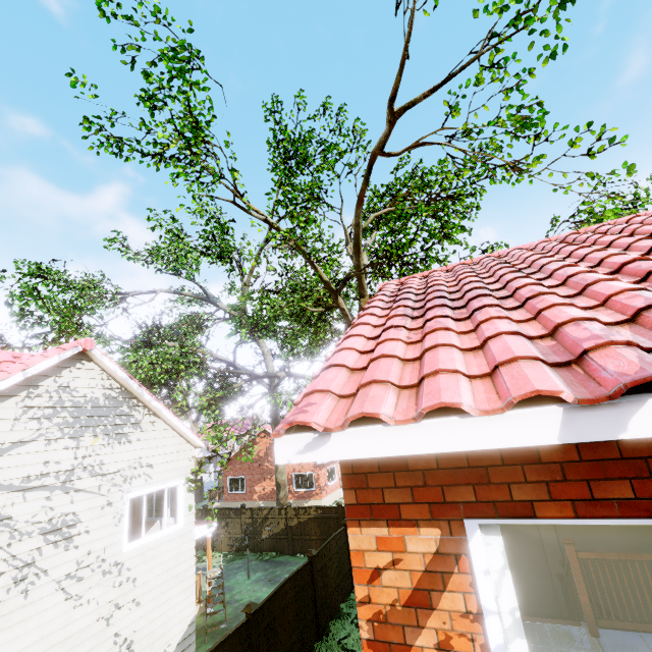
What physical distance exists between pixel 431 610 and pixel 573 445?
167 centimetres

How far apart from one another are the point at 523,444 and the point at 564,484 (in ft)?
2.50

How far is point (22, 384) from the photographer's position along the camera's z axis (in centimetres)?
748

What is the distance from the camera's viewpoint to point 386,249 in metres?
11.4

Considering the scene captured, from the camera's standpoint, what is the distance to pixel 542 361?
2363 mm

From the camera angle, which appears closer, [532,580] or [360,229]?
[532,580]

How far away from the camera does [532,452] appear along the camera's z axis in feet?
8.15

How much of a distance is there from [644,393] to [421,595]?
2.17 meters

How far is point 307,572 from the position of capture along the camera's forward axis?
10.8m

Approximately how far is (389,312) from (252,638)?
29.0 ft

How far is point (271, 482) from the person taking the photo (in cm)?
2852

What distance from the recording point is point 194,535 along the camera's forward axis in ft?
35.1

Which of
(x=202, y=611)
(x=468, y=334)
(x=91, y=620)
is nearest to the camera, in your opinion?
(x=468, y=334)

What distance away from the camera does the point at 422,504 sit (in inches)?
107

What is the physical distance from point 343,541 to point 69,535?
990 cm

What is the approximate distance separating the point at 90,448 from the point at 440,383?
31.6 feet

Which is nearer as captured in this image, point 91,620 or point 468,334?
point 468,334

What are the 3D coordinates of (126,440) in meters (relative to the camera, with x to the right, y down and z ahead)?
(-5.73, 3.30, 9.38)

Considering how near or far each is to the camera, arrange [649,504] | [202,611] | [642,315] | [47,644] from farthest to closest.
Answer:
[202,611]
[47,644]
[642,315]
[649,504]

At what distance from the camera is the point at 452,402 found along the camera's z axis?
2127mm

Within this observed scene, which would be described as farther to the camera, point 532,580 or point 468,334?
point 532,580

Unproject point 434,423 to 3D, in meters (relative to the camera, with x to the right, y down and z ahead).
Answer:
(0.74, 0.67, 2.23)

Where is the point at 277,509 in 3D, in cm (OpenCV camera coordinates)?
(-279, 1060, 1880)
